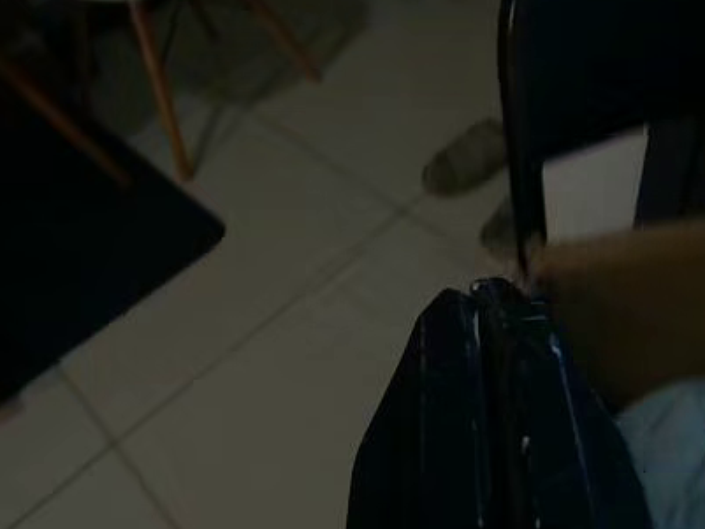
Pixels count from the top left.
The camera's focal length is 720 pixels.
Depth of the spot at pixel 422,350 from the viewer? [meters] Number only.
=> 0.083
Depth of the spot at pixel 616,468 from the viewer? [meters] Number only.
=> 0.070
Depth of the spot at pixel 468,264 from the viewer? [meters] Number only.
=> 1.034
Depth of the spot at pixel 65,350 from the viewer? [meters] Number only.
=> 1.092
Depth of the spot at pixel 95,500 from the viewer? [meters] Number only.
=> 0.952
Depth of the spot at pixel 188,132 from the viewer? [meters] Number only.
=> 1.330
